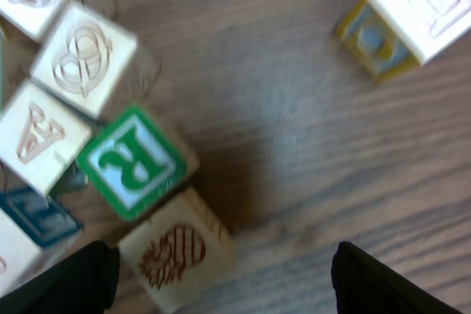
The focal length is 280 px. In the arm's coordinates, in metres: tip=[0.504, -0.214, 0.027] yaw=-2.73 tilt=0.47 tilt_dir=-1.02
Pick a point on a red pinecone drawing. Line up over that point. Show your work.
Red pinecone drawing: pixel (174, 253)
Going straight down, the gripper lands at: (211, 257)
Gap right in the picture: about -0.013 m
Gap up in the picture: about 0.001 m
Picture right, in the arm's axes = (cos(yaw), sin(yaw)) = (cos(-2.73), sin(-2.73)) = (-0.916, -0.400)
Picture up, in the arm's axes = (-sin(yaw), cos(yaw)) = (0.400, -0.916)
Move = gap right * picture right + gap up * picture up = -0.013 * (-0.916, -0.400) + 0.001 * (0.400, -0.916) = (0.012, 0.004) m
Target = tip + move = (0.504, -0.214) + (0.012, 0.004) = (0.516, -0.210) m
Distance to move = sqrt(0.012^2 + 0.004^2) = 0.013 m
Already lined up (within 0.02 m)? 0.013 < 0.02, so yes
